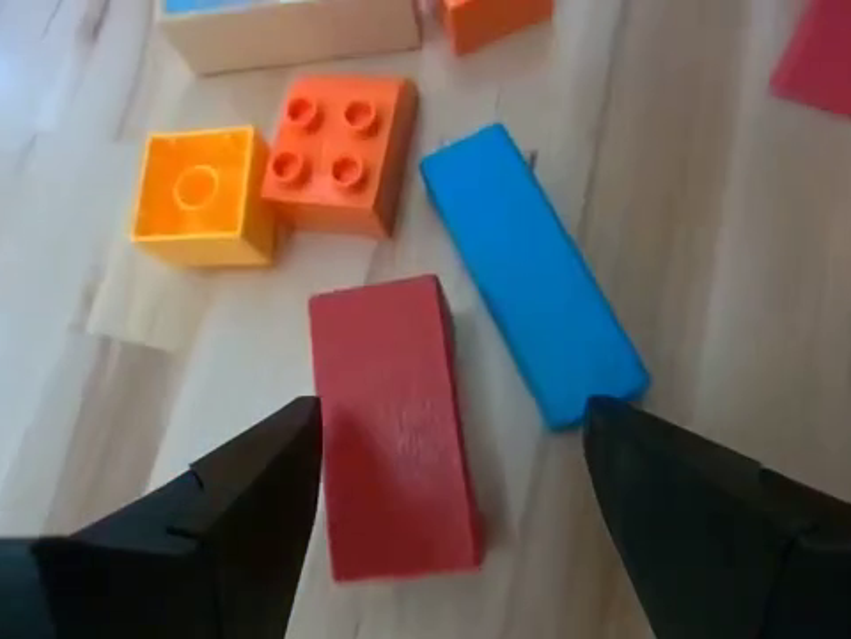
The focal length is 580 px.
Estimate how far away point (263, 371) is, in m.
0.157
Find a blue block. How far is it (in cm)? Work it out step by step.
Location: (548, 307)
Endpoints: (484, 301), (579, 253)
Size in pixels = sqrt((579 - 484)^2 + (301 - 253)^2) = 106 px
Actual size ≈ 2.5 cm
Depth = focal length * actual size / size in pixels = 580 * 2.5 / 106 = 13.7 cm
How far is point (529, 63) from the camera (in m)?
0.167
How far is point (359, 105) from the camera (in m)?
0.148
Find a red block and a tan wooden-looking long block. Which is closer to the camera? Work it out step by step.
Red block: pixel (403, 531), depth ≈ 11.2 cm
Tan wooden-looking long block: pixel (273, 34), depth ≈ 17.2 cm
Compare the depths: 11.2 < 17.2
Answer: red block
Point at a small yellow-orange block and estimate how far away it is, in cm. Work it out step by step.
Location: (202, 215)
Endpoints: (203, 132), (203, 265)
Size in pixels = 265 - 132 = 133 px
Actual size ≈ 3.5 cm
Depth = focal length * actual size / size in pixels = 580 * 3.5 / 133 = 15.3 cm
